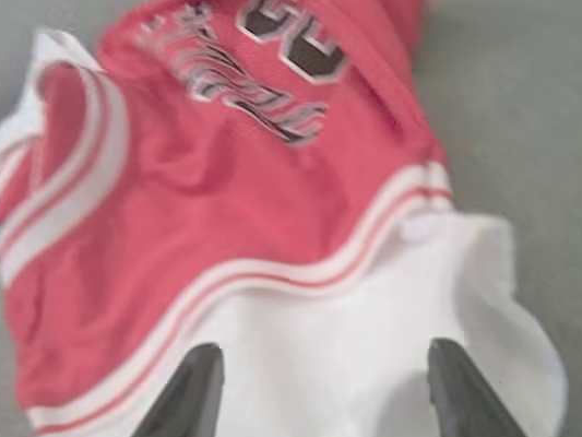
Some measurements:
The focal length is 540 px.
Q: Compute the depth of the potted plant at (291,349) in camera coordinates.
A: Not found
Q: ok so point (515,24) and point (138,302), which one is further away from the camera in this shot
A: Point (515,24)
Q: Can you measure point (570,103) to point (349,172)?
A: About 0.106 m
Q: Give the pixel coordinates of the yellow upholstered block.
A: Not in this picture
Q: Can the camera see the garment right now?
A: Yes
